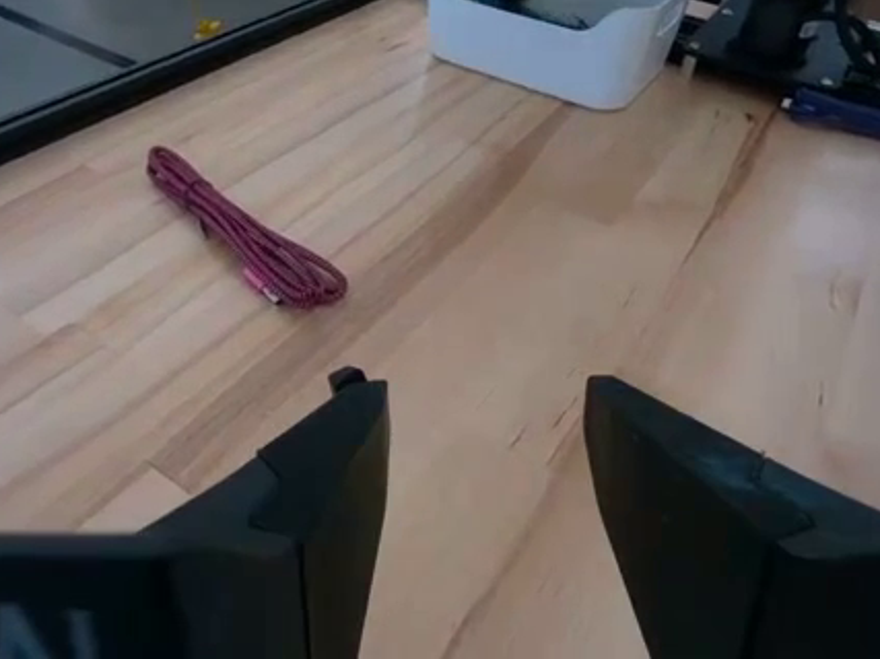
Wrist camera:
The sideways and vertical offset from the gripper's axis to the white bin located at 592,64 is 104 mm right and 48 mm up.
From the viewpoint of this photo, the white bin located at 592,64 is 492 mm away.
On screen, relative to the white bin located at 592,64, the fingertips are lower.
